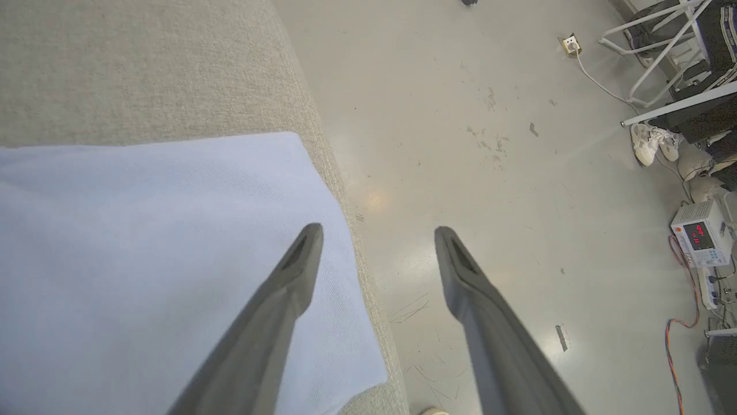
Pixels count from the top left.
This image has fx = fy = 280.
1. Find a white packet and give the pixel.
no white packet visible
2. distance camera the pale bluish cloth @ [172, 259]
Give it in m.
0.153 m
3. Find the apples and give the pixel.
apples not visible
